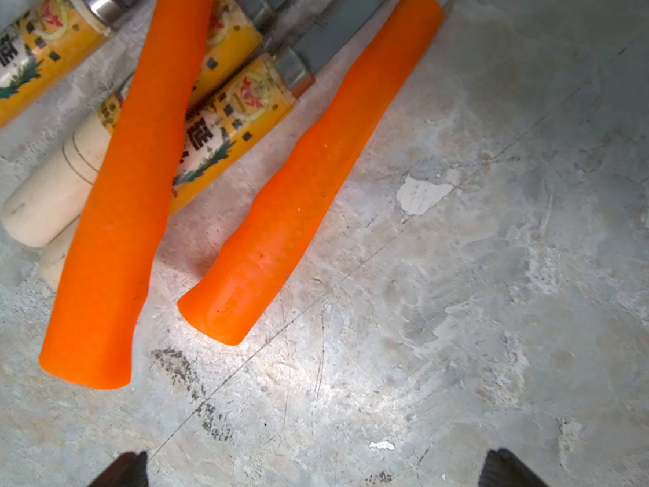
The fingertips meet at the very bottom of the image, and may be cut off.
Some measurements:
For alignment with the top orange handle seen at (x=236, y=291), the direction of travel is left.
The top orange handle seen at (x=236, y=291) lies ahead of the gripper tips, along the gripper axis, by 6.9cm.
